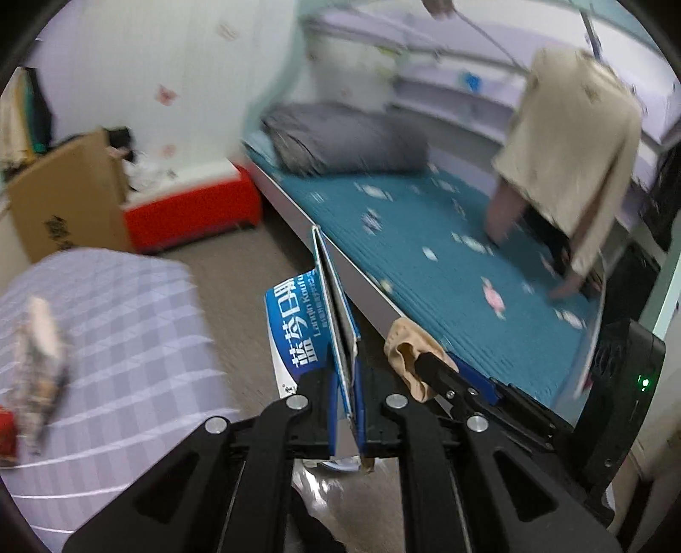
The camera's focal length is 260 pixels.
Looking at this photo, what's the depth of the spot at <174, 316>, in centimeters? It's roughly 20.5 centimeters from the lens.
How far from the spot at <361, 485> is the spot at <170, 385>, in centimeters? It comes to 76.6 centimeters.
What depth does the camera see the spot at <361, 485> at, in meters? Close to 0.649 meters.
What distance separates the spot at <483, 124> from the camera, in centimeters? It's about 120.3 centimeters away.
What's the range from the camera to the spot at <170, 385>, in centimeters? Around 15.9 centimeters.
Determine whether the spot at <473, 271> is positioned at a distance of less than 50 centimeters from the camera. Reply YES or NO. NO.
